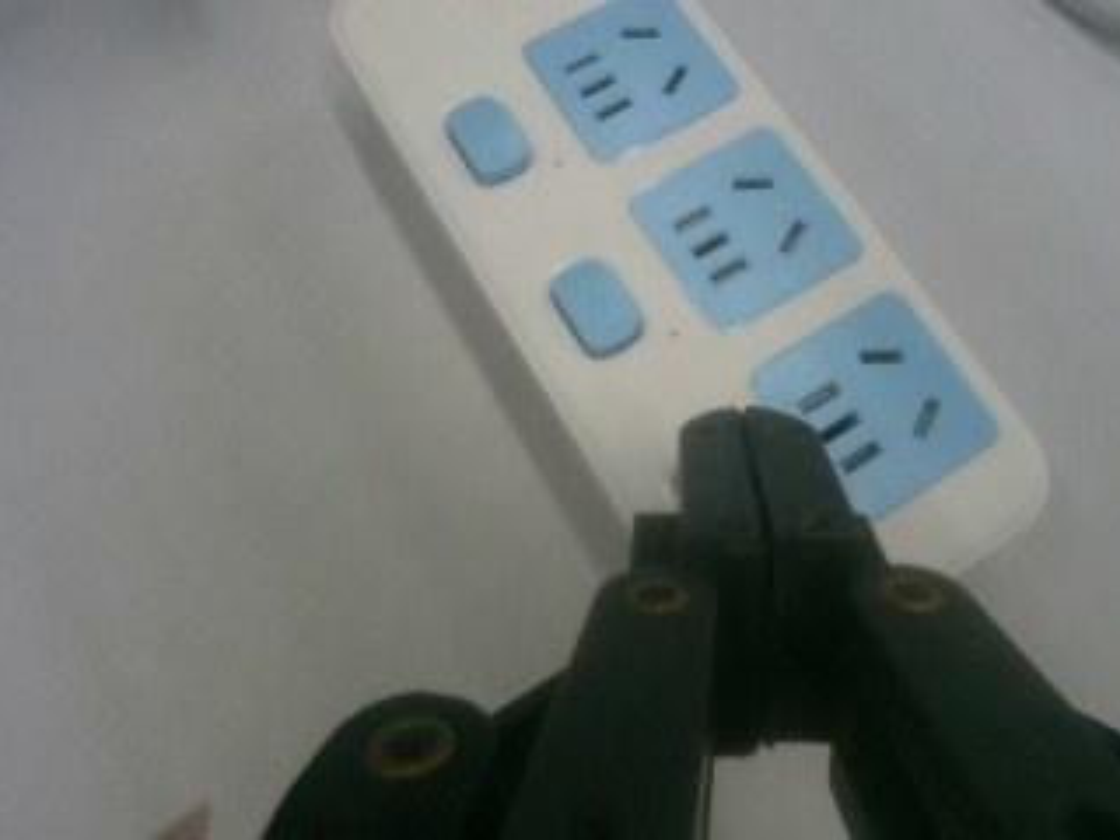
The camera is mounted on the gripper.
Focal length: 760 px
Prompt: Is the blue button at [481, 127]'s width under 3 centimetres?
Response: Yes.

